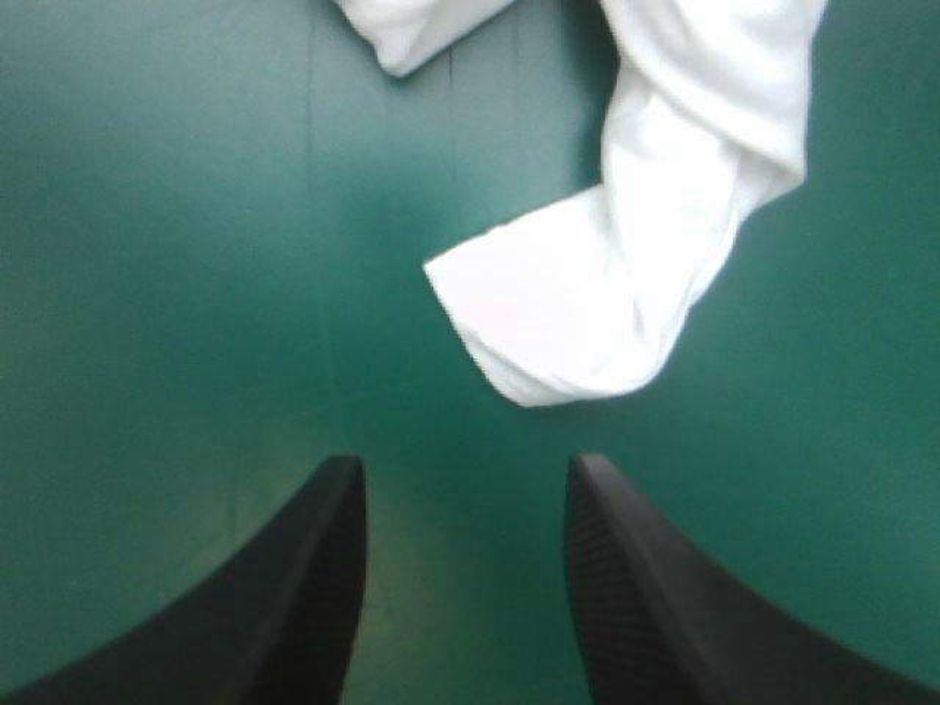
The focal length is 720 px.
In the end effector's own frame, reaching the T-shirt @ (704, 132) takes a move of 0.05 metres right, 0.05 metres up and 0.06 metres forward.
